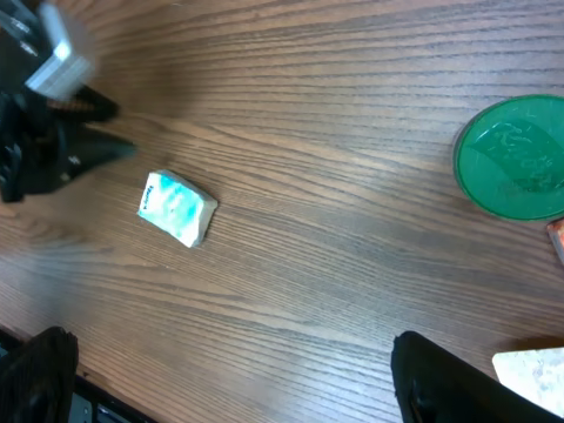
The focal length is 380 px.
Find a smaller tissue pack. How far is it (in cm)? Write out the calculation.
Location: (176, 206)
Edge pixels: (145, 187), (207, 226)
Span in pixels = √((207 − 145)² + (226 − 187)²) = 73 px
Physical span ≈ 7.5 cm
Distance from the camera = focal length × physical span / span in pixels = 380 × 7.5 / 73 = 39.0 cm
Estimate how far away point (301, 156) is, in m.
0.338
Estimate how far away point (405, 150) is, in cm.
29.8
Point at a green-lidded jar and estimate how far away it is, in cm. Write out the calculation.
Location: (534, 147)
Edge pixels: (532, 95), (532, 219)
Span in pixels = 219 − 95 = 124 px
Physical span ≈ 6.3 cm
Distance from the camera = focal length × physical span / span in pixels = 380 × 6.3 / 124 = 19.3 cm
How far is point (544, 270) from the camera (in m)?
0.269
